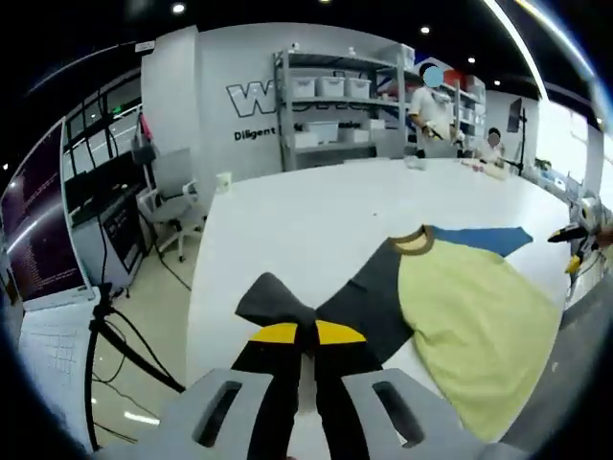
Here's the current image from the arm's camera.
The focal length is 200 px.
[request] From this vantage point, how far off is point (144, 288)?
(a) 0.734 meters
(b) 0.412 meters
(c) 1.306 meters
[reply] c
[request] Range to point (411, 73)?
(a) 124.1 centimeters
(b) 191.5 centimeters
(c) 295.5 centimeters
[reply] b
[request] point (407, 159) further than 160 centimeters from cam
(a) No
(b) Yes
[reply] a
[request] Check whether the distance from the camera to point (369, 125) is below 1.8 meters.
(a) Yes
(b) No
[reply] b
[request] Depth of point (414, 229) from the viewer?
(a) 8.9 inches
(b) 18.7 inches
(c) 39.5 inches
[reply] b
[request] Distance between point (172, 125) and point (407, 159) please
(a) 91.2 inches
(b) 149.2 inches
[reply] a
